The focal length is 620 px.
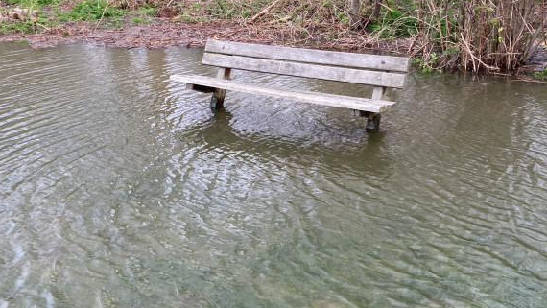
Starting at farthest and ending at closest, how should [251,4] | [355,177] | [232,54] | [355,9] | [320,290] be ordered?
1. [251,4]
2. [355,9]
3. [232,54]
4. [355,177]
5. [320,290]

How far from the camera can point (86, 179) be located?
5142mm

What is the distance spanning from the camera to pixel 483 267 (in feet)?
12.4

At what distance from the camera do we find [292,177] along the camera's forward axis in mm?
5211

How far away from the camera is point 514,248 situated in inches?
157

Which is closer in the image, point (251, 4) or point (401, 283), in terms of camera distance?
point (401, 283)

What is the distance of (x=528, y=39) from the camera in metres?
8.98

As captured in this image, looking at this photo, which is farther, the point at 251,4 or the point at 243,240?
the point at 251,4

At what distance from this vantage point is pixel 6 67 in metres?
9.58

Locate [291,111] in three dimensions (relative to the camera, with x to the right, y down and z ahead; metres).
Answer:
(0.21, -0.50, 7.25)

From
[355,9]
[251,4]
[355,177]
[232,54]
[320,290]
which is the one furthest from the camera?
[251,4]

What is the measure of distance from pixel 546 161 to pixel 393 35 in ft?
19.9

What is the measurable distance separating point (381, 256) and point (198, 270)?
3.76 ft

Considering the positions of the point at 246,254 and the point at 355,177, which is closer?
the point at 246,254

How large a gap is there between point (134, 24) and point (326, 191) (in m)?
10.1

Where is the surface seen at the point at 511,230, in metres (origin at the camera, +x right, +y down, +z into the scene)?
(1.63, 0.52, 4.22)

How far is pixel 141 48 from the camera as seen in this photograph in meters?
11.3

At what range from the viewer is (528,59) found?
30.6 ft

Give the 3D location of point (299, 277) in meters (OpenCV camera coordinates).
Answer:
(0.16, 0.73, 3.67)

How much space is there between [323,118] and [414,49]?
3746 millimetres

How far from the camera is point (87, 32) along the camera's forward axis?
508 inches

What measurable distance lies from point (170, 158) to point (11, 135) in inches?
72.4

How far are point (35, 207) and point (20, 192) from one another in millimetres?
361
